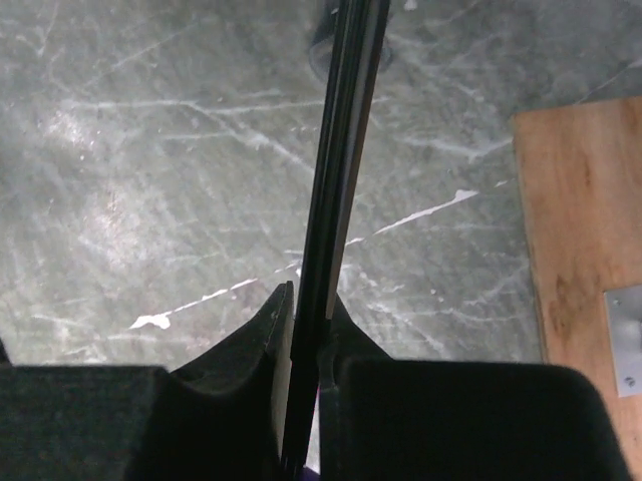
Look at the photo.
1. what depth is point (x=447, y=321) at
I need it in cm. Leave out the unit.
39.8
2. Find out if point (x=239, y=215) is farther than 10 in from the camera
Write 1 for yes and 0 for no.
1
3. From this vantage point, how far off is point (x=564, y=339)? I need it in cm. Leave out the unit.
39.6
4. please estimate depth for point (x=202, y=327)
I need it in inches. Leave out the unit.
14.9
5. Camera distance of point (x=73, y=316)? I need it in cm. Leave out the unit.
37.0
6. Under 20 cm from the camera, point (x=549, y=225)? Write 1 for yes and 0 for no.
0
